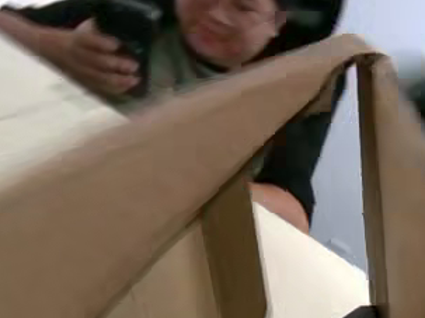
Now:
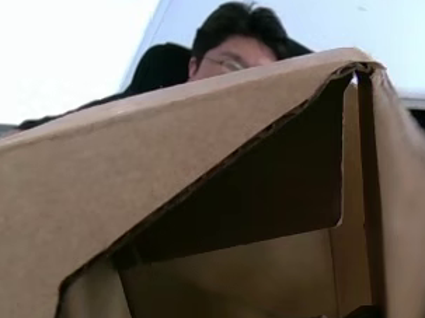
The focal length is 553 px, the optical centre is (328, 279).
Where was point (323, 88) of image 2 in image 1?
on the gripper
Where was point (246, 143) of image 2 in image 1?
on the gripper
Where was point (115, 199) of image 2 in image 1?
moved
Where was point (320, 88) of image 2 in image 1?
on the gripper
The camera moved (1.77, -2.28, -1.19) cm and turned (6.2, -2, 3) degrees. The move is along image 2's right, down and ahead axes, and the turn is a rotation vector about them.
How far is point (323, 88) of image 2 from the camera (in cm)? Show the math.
In image 1: it moves with the camera, so can't triangulate
Estimated depth ≈ 6.4 cm
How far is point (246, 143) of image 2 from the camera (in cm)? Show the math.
In image 1: it moves with the camera, so can't triangulate
Estimated depth ≈ 5.9 cm
